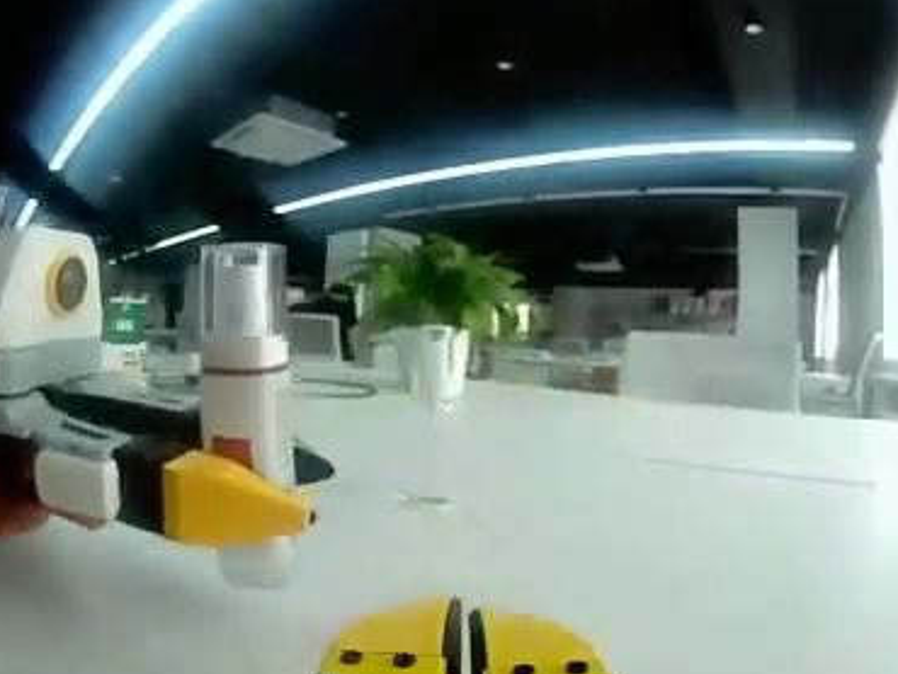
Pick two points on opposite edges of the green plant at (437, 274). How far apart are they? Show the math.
Actual span ≈ 16.4 cm
Opposite edges: (434, 323), (440, 236)
Apparent span = sqrt((440 - 434)^2 + (323 - 236)^2) = 87 px
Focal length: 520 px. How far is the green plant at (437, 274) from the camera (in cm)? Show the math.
Distance = focal length * actual span / apparent span = 520 * 16.4 / 87 = 98.0 cm
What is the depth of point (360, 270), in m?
0.99
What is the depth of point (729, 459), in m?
0.52
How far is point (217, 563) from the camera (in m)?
0.22
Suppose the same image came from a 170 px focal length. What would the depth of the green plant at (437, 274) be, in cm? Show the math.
Distance = focal length * actual span / apparent span = 170 * 16.4 / 87 = 32.0 cm
